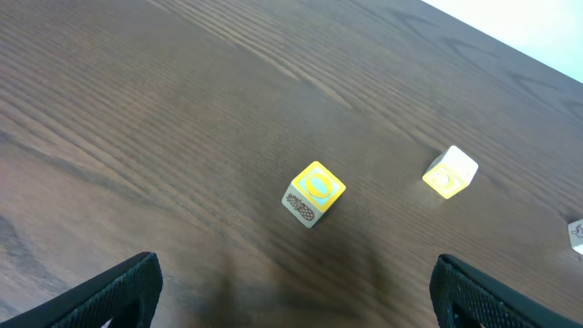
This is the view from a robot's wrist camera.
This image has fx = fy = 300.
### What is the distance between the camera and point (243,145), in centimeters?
It's roughly 24 centimeters from the lens.

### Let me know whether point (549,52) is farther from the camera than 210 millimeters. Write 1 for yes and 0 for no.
1

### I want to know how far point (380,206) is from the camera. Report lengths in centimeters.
Roughly 24 centimeters from the viewpoint.

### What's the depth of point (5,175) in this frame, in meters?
It's 0.18 meters away.

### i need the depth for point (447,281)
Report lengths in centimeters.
It's roughly 9 centimeters from the lens.

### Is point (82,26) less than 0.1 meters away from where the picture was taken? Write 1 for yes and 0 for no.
0

